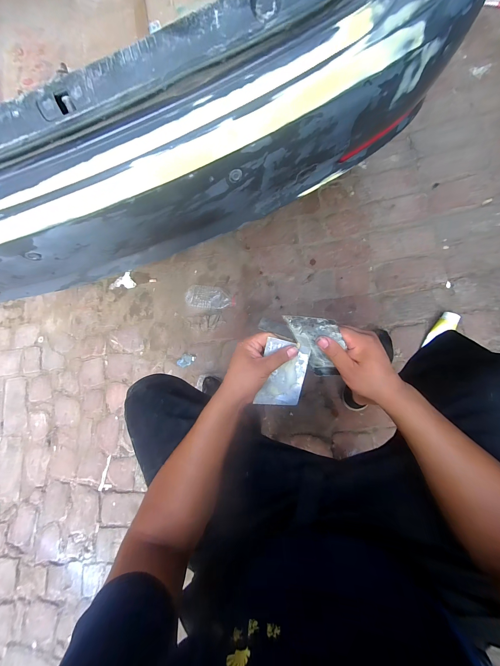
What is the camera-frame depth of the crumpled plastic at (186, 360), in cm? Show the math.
Edges: (193, 354), (180, 367)
Physical span parallel to the image plane: about 7.2 cm
Span in the image = sqrt((193 - 180)^2 + (367 - 354)^2) = 18 px
Focal length: about 250 px
Distance from the camera = focal length * physical span / span in the image = 250 * 7.2 / 18 = 100.0 cm
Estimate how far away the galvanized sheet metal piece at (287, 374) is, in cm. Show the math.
Edges: (288, 341), (275, 405)
Physical span parallel to the image plane: about 11.2 cm
Span in the image = sqrt((288 - 275)^2 + (405 - 341)^2) = 65 px
Distance from the camera = focal length * physical span / span in the image = 250 * 11.2 / 65 = 43.1 cm
